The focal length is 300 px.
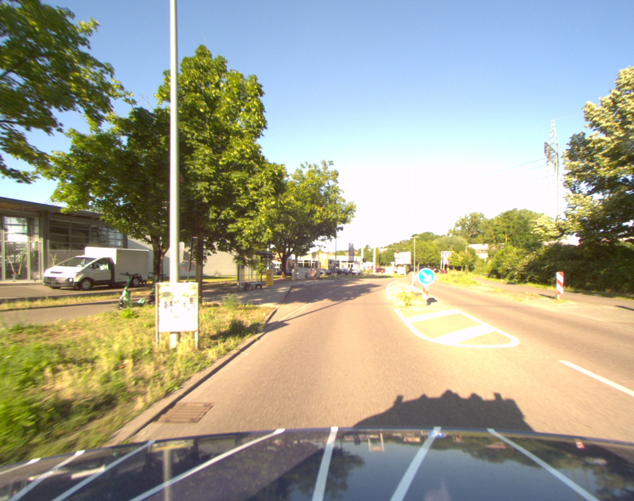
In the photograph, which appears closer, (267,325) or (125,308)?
(267,325)

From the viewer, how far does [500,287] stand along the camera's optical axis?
68.9 ft

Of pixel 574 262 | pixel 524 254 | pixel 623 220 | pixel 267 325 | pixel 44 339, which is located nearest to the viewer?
pixel 44 339

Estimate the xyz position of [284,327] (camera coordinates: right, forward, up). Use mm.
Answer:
(-930, 8820, -2278)

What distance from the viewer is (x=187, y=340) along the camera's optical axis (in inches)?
265

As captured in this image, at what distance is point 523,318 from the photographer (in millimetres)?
9155

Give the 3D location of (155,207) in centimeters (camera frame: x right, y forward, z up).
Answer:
(-461, 916, 121)

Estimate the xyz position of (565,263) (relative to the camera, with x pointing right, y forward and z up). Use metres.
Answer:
(16.90, 19.68, -0.87)

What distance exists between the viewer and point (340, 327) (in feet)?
26.8

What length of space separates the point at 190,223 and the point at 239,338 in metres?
5.75

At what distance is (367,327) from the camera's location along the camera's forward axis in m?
8.07

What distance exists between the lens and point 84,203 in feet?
53.9

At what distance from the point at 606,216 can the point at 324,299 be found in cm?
1493

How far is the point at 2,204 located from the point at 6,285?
433 cm

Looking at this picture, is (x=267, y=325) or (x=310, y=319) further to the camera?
(x=310, y=319)

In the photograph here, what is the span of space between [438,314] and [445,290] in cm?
1134

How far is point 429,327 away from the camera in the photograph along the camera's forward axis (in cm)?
772

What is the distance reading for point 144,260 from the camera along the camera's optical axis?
21019mm

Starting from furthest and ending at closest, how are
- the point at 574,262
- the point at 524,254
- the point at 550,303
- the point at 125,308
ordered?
the point at 524,254, the point at 574,262, the point at 550,303, the point at 125,308

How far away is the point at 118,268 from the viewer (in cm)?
1901

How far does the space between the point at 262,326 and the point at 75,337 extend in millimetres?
4113

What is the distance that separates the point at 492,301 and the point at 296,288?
1345cm

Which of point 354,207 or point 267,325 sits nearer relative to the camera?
point 267,325
